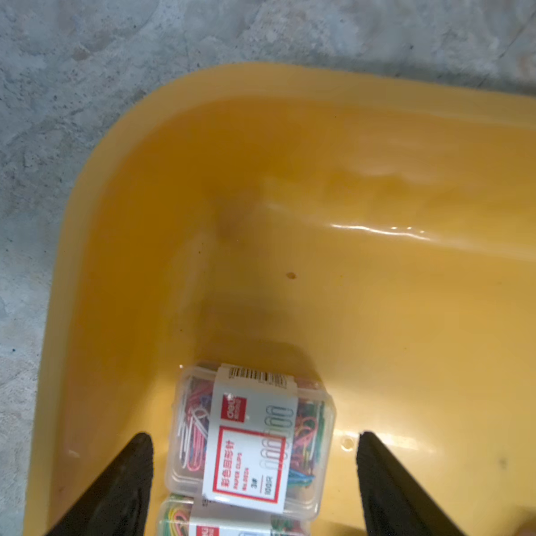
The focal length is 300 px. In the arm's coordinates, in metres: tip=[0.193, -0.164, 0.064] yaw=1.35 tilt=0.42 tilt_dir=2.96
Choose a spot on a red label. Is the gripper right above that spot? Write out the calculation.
Red label: at (233, 412)
Going straight down, the gripper lands at: (254, 401)
Gap right in the image: about -0.008 m
Gap up in the image: about -0.004 m
Image right, in the arm's axes = (cos(yaw), sin(yaw)) = (cos(1.35), sin(1.35)) = (0.219, 0.976)
Image up, in the arm's axes = (-sin(yaw), cos(yaw)) = (-0.976, 0.219)
Move = gap right * image right + gap up * image up = -0.008 * (0.219, 0.976) + (-0.004) * (-0.976, 0.219) = (0.002, -0.009) m
Target = tip + move = (0.193, -0.164) + (0.002, -0.009) = (0.195, -0.173) m
Length of the move = sqrt(0.002^2 + (-0.009)^2) = 0.009 m
Lined up (within 0.02 m)? 0.009 < 0.02, so yes
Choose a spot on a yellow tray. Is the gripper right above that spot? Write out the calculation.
Yellow tray: at (424, 244)
Going straight down, the gripper lands at: (254, 401)
Gap right in the image: about 0.080 m
Gap up in the image: about 0.061 m
Image right, in the arm's axes = (cos(yaw), sin(yaw)) = (cos(1.35), sin(1.35)) = (0.219, 0.976)
Image up, in the arm's axes = (-sin(yaw), cos(yaw)) = (-0.976, 0.219)
Move = gap right * image right + gap up * image up = 0.080 * (0.219, 0.976) + 0.061 * (-0.976, 0.219) = (-0.042, 0.091) m
Target = tip + move = (0.193, -0.164) + (-0.042, 0.091) = (0.151, -0.073) m
Length of the move = sqrt((-0.042)^2 + 0.091^2) = 0.100 m
Lined up (within 0.02 m)? 0.100 >= 0.02, so no
